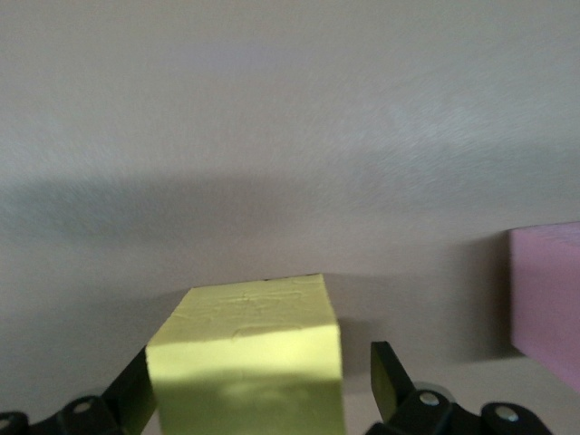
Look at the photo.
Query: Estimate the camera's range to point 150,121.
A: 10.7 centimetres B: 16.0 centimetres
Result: B
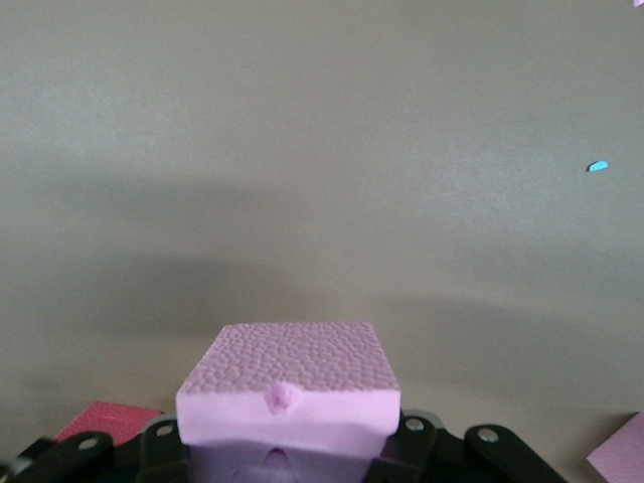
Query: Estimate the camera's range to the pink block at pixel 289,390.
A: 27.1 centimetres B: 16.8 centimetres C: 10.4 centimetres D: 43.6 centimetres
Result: C
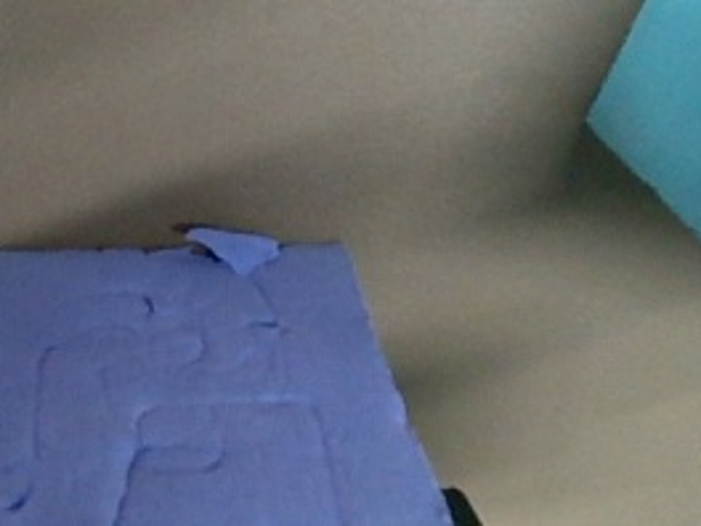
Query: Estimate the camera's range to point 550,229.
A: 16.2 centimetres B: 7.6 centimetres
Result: A
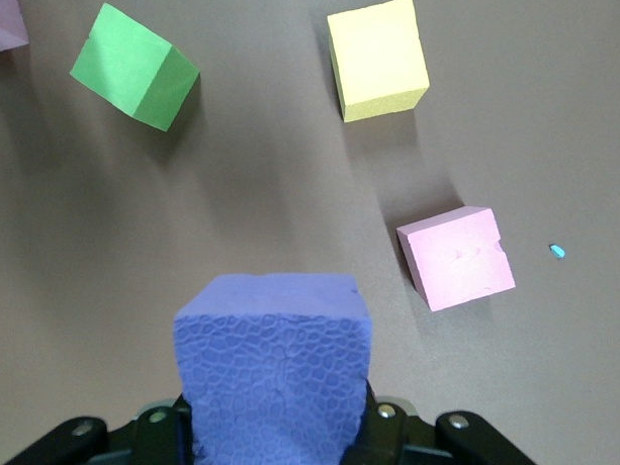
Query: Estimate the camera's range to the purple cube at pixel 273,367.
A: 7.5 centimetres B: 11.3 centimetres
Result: B
